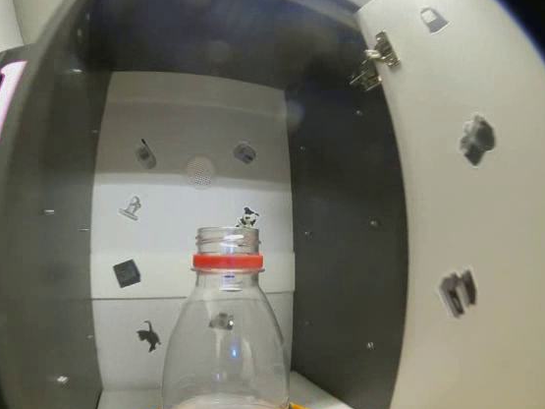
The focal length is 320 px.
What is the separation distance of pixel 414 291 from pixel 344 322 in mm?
142

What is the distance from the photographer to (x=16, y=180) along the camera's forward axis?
156mm

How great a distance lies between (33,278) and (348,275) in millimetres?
371

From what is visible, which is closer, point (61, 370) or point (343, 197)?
point (61, 370)

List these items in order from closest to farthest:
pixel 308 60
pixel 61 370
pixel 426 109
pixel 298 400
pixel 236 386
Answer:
1. pixel 236 386
2. pixel 61 370
3. pixel 426 109
4. pixel 298 400
5. pixel 308 60

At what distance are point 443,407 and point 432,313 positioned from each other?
116mm

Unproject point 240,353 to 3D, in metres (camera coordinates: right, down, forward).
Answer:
(-0.010, 0.059, 0.099)

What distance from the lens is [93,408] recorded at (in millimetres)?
279

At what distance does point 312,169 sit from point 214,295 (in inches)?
17.17

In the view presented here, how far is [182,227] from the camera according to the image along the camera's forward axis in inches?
19.08

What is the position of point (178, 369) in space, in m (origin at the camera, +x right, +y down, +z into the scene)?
(-0.034, 0.069, 0.097)

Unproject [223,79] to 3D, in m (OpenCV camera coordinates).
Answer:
(-0.087, -0.293, 0.584)

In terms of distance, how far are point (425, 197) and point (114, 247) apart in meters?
0.43

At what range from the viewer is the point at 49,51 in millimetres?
178

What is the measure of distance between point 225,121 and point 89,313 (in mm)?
441

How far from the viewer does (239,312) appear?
0.11 m

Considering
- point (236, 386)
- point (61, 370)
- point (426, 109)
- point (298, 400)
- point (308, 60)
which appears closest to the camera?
point (236, 386)

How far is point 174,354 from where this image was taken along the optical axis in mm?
102

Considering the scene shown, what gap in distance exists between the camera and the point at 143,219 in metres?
0.46

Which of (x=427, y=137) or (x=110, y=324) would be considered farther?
(x=110, y=324)

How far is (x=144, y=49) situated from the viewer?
17.19 inches

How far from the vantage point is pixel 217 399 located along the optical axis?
0.09 meters

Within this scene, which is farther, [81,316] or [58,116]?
[81,316]
